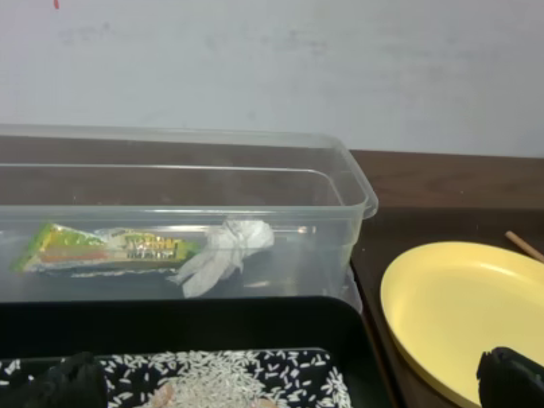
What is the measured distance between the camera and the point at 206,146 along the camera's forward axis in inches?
14.89

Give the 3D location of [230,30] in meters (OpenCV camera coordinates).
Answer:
(-0.048, -0.208, 0.534)

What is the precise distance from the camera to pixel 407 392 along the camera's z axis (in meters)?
0.270

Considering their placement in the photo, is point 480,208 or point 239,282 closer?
point 239,282

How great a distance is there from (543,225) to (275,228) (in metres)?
0.345

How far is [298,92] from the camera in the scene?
0.574 metres

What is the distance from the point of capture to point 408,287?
1.147ft

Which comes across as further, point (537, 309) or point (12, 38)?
point (12, 38)

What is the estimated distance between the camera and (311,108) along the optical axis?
0.586 metres

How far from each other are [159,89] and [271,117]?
14.6 centimetres

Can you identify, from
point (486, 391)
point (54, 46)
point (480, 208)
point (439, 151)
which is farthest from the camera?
point (439, 151)

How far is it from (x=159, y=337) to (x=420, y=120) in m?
0.469

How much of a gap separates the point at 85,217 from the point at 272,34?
37.4 centimetres

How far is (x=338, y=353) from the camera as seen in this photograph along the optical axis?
11.37 inches

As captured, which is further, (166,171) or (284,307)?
(166,171)

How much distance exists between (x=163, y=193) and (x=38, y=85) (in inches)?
11.29

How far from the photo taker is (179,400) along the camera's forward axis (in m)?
0.258

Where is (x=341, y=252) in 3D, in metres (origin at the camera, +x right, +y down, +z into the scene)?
(0.048, 0.033, 0.298)

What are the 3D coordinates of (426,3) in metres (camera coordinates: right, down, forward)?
(0.188, -0.245, 0.531)

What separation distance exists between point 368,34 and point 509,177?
0.269 meters

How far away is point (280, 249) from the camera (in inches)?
11.22

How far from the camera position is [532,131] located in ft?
2.034

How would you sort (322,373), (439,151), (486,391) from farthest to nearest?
(439,151)
(322,373)
(486,391)
